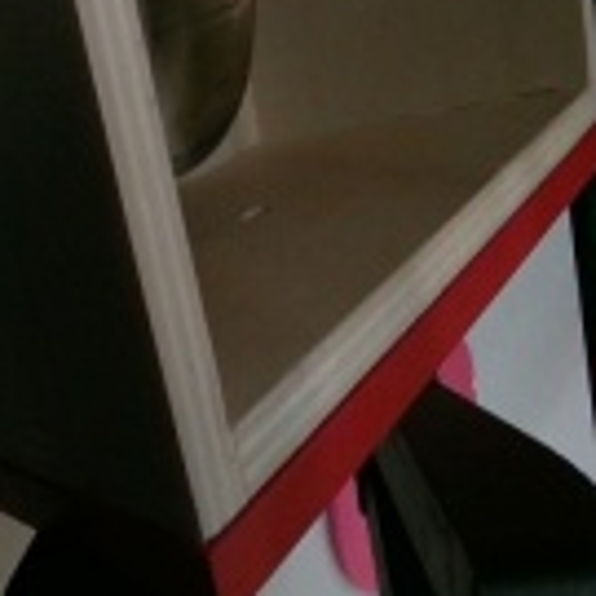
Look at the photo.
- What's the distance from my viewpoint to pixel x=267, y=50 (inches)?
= 6.2
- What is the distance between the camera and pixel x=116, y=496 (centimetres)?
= 7.0
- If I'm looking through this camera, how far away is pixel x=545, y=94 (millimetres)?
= 123
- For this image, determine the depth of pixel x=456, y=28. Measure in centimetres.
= 13.1
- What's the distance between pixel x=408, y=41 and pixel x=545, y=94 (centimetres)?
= 2.8
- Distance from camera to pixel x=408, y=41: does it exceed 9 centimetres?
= yes
